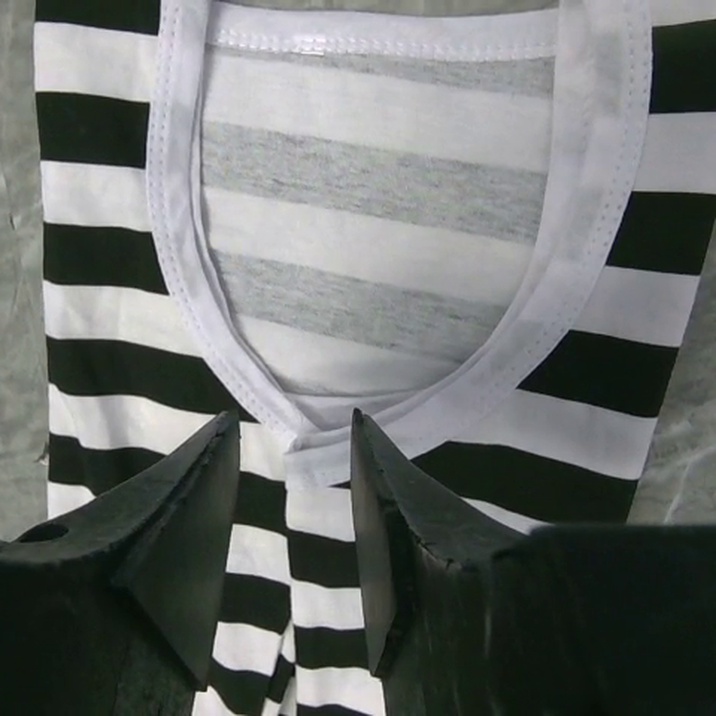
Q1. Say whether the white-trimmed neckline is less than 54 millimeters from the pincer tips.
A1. no

